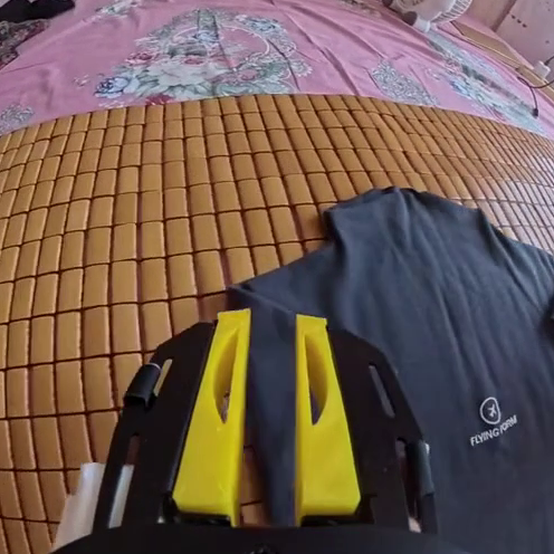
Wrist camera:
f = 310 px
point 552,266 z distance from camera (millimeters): 328
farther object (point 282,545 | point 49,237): point 49,237
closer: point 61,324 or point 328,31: point 61,324
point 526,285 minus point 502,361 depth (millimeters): 47
